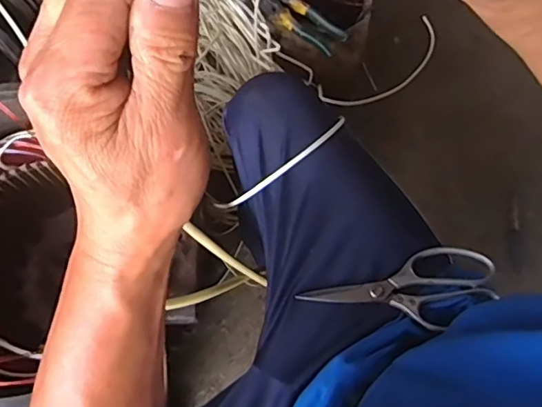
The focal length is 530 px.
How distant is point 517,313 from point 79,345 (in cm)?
33.0

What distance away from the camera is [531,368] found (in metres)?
0.332

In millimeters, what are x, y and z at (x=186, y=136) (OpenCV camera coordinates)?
(-31, -25, 196)

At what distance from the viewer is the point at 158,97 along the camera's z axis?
186 millimetres

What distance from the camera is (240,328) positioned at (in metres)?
0.960

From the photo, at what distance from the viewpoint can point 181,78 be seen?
0.615ft

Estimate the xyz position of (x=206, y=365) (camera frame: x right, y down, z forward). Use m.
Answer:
(-0.117, 0.294, 0.960)

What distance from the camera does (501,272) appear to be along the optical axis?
1011 mm

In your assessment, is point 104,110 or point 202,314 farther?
point 202,314

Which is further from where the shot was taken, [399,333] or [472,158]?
[472,158]

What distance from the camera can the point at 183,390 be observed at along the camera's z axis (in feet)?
3.131

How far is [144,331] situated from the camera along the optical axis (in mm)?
256

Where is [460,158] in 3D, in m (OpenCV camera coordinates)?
(0.368, -0.088, 1.025)

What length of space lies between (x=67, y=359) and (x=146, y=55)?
0.144 m

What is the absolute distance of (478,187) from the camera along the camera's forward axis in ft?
3.352

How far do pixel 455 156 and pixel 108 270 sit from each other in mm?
918

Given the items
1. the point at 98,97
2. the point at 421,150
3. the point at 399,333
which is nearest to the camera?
the point at 98,97

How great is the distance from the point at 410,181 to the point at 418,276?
0.522 m

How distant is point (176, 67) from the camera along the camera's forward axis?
0.185 meters

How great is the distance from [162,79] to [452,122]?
0.921 meters

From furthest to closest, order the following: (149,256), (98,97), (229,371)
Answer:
(229,371) > (149,256) > (98,97)

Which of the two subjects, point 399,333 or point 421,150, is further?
point 421,150

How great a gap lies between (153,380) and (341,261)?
0.318 meters
